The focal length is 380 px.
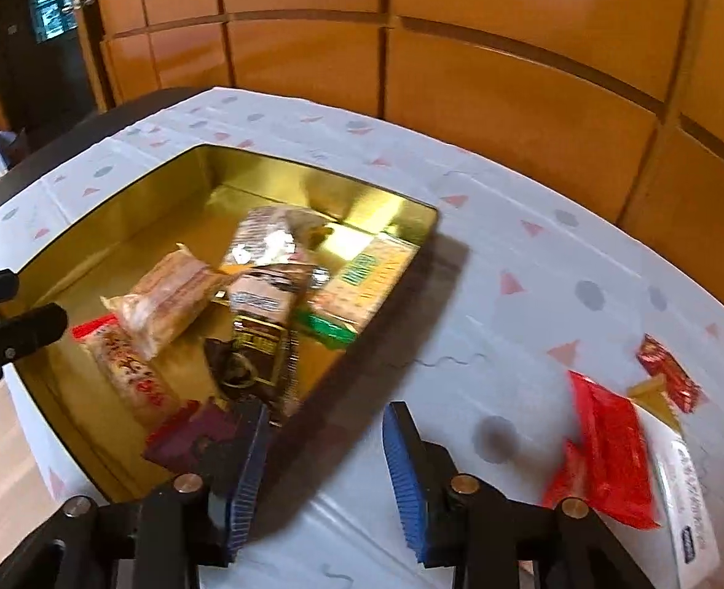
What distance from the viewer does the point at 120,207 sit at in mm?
308

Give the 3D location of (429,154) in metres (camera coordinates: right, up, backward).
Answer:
(0.086, 0.173, -0.440)

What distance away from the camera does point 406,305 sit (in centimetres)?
27.7

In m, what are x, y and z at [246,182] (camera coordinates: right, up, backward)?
(-0.117, 0.117, -0.368)

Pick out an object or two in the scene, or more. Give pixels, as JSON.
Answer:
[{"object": "white packet", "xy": [689, 509]}, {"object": "small red sweet", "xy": [667, 367]}]

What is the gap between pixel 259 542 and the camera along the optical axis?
161mm

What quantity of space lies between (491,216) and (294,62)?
1.508 feet

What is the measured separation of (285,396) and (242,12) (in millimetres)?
715

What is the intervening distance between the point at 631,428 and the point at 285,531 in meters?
0.23

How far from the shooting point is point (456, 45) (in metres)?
0.40

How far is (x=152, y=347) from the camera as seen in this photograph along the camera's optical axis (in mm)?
219

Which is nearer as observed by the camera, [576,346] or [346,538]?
[346,538]

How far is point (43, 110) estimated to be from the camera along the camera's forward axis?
2.19 m

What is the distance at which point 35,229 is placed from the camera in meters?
0.36

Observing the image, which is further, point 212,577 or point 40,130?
point 40,130

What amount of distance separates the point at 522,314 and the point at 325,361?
0.15 metres

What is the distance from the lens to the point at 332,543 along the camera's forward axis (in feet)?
0.54

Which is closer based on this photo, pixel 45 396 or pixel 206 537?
pixel 206 537
